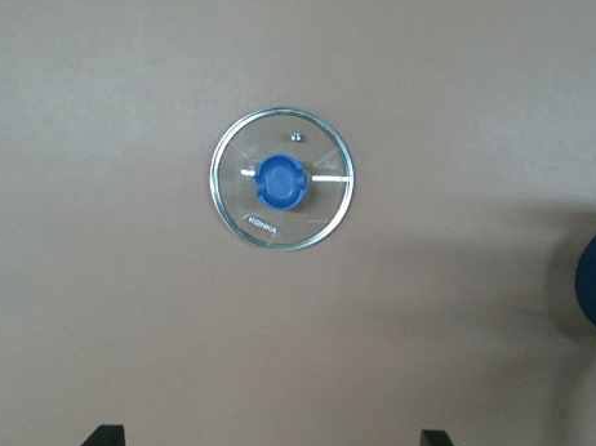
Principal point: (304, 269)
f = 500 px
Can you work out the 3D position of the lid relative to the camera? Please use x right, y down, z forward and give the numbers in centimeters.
-2.5, -8.3, 55.7
